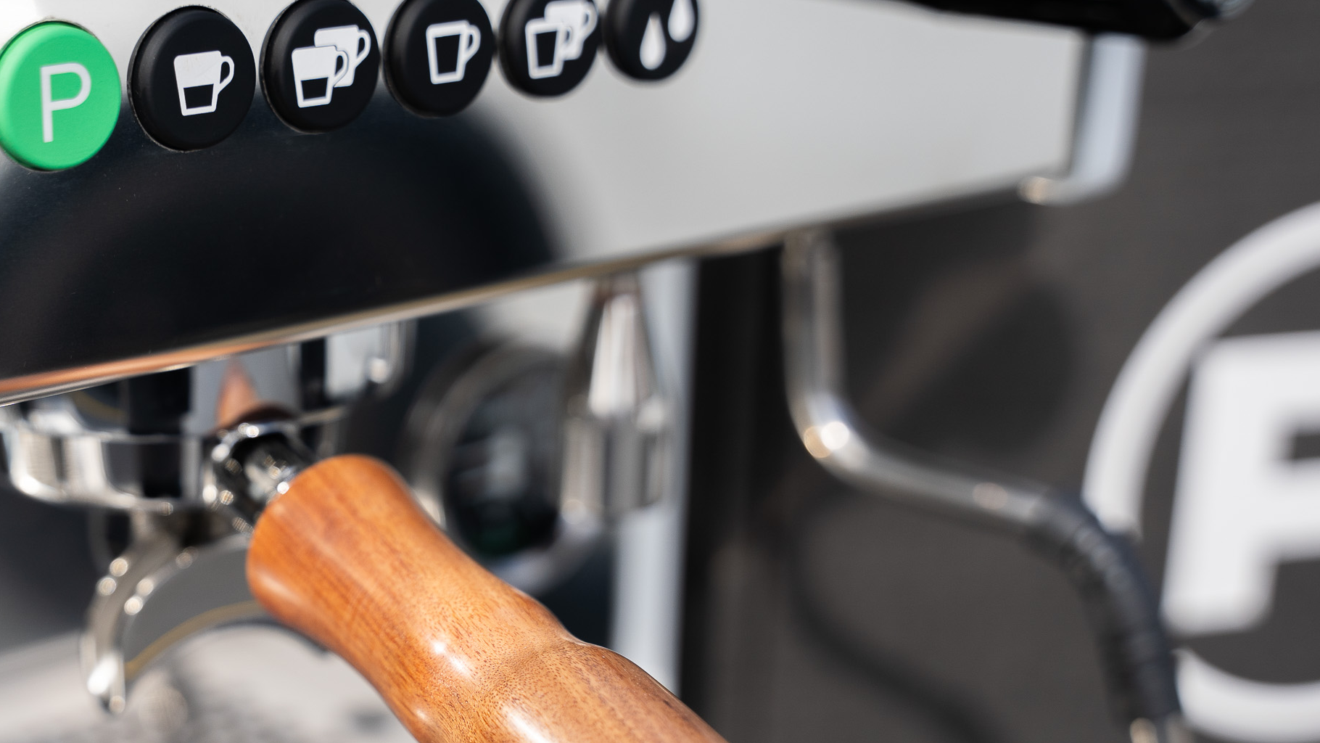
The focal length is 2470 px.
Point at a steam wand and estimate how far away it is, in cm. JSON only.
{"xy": [1110, 616], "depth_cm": 56.3}
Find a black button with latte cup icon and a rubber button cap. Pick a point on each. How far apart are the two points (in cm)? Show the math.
Black button with latte cup icon: at (191, 78), depth ≈ 39.4 cm
Rubber button cap: at (54, 96), depth ≈ 38.2 cm
Gap in the image plane ≈ 2.0 cm
Depth gap = 39.4 - 38.2 = 1.2 cm
Total distance = √(gap in the image plane² + depth gap²) = √(2.0² + 1.2²) = 2.3 cm
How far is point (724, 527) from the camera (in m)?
0.727
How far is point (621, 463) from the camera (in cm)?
55.2
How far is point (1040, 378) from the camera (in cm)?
71.8
